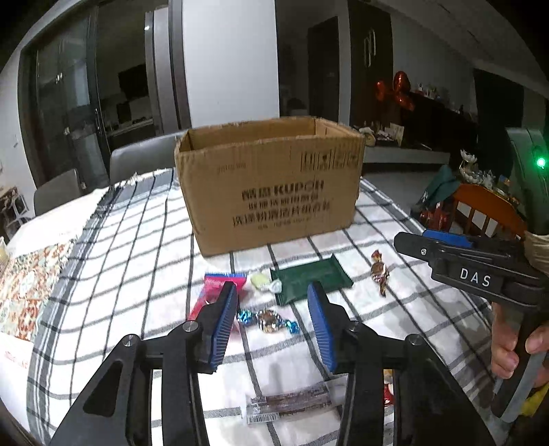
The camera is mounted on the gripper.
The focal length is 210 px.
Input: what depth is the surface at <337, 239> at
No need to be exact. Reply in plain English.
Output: 31 centimeters, roughly.
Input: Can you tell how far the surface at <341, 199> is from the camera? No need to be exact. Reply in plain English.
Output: Maybe 28 centimeters.
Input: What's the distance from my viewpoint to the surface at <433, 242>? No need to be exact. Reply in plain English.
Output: 12 centimeters or so.
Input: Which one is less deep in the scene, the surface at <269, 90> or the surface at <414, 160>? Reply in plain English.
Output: Closer: the surface at <269, 90>
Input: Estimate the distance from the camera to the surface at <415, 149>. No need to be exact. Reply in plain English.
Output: Approximately 210 centimeters.
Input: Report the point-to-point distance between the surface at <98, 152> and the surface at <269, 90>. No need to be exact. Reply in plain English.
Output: About 134 centimeters apart.
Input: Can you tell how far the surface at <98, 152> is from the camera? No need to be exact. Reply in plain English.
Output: The camera is 111 centimeters from the surface at <98, 152>.
